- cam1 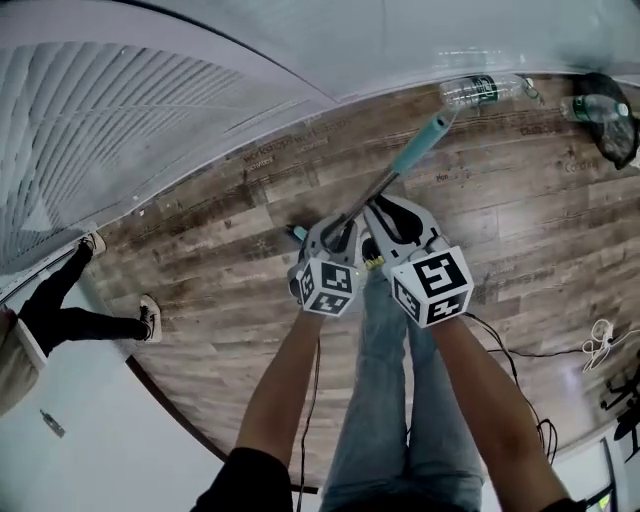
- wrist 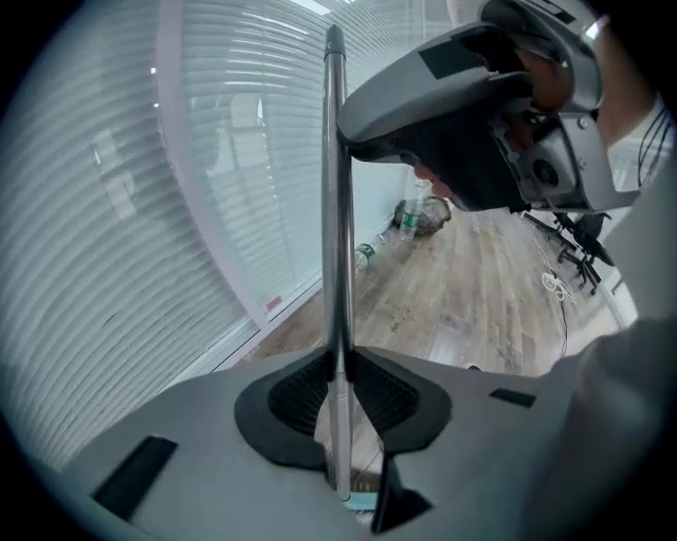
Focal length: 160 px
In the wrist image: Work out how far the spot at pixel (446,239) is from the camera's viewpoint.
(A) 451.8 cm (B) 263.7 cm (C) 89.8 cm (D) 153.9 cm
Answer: C
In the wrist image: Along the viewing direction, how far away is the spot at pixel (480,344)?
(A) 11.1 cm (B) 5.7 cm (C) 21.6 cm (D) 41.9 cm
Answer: D
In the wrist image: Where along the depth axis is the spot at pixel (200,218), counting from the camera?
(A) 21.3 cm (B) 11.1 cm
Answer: A
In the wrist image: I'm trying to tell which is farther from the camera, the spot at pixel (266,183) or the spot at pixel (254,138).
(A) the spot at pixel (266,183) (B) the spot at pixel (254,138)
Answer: A
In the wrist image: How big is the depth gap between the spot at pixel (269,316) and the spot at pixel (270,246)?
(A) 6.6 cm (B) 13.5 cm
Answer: A
